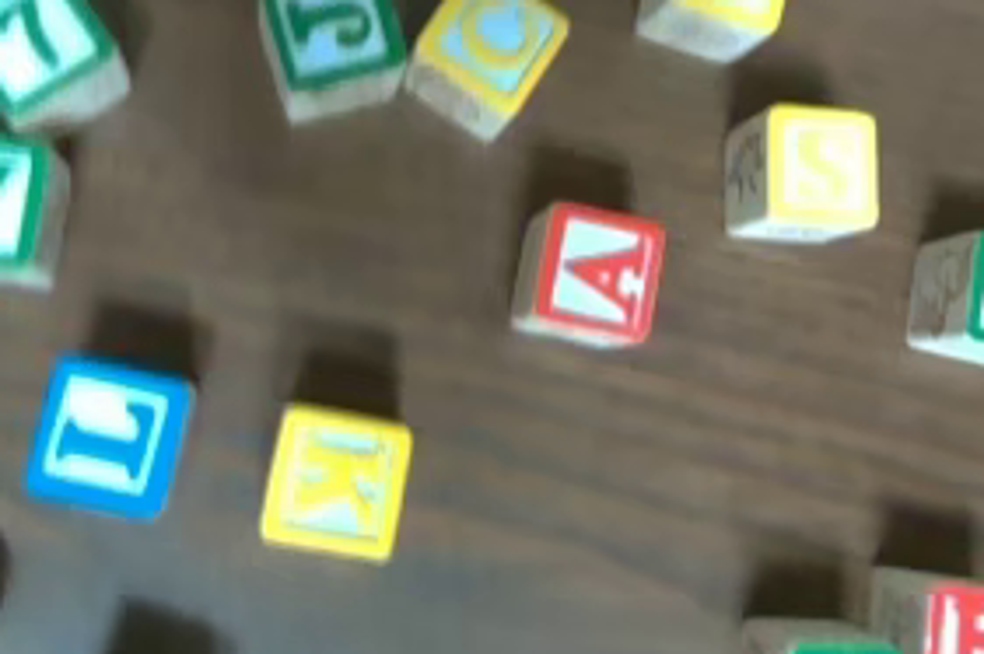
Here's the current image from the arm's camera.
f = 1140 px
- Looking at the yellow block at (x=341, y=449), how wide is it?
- 3 cm
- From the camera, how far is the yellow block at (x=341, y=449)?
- 26 cm
